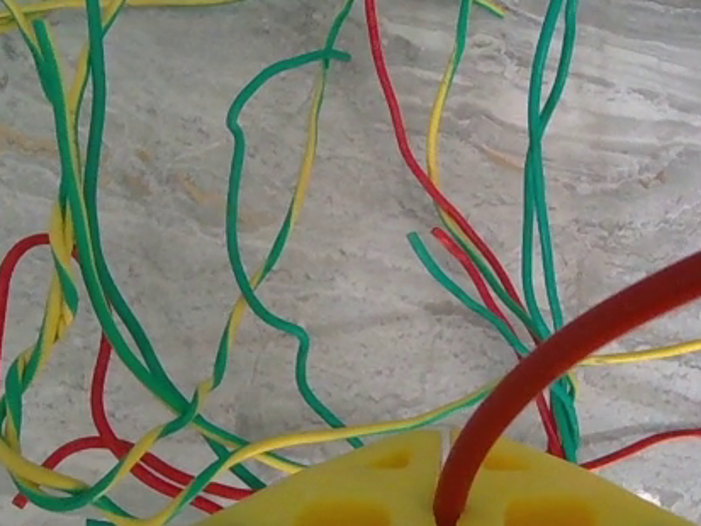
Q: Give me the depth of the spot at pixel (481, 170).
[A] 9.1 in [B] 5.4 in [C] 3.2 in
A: A
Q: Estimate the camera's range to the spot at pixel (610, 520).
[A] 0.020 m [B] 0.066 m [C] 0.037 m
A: B
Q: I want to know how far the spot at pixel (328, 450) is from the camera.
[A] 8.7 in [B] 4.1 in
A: A
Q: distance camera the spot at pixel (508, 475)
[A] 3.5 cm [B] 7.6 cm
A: B
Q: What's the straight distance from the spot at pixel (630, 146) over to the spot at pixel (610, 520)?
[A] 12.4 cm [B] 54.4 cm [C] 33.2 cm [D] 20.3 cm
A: D
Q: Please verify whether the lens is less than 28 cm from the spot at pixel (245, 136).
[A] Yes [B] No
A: A
